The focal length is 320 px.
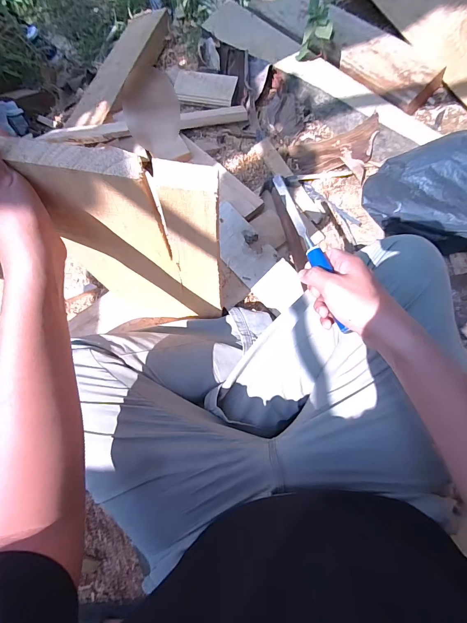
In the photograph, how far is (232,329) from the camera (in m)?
0.608

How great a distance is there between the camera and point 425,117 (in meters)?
0.744

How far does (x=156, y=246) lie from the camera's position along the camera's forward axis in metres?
0.371

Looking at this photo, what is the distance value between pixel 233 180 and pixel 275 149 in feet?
0.455

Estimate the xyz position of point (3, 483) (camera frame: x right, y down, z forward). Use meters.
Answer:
(-0.194, 0.145, 0.273)

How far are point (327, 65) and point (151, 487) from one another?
0.960 m

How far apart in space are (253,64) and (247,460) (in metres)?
0.905

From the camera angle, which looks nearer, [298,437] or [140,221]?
[140,221]

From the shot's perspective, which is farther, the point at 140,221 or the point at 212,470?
the point at 212,470

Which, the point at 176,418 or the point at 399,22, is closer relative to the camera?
the point at 176,418

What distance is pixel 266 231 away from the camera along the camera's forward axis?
663 millimetres

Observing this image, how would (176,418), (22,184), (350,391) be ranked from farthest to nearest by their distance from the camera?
(176,418) → (350,391) → (22,184)

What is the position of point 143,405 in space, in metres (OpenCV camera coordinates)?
(-0.134, 0.140, 0.481)

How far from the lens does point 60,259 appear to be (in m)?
0.302

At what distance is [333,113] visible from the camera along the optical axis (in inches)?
30.24

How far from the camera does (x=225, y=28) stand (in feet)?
2.921

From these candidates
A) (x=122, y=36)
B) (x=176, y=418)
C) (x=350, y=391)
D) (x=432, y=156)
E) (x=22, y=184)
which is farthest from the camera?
(x=122, y=36)

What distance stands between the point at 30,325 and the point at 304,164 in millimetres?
699

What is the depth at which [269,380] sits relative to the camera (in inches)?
20.84

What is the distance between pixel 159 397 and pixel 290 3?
40.57 inches

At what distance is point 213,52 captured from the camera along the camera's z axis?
2.794ft

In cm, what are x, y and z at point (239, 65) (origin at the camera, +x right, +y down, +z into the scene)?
(1.6, -63.3, 83.2)

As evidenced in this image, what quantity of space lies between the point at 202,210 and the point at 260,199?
437 millimetres
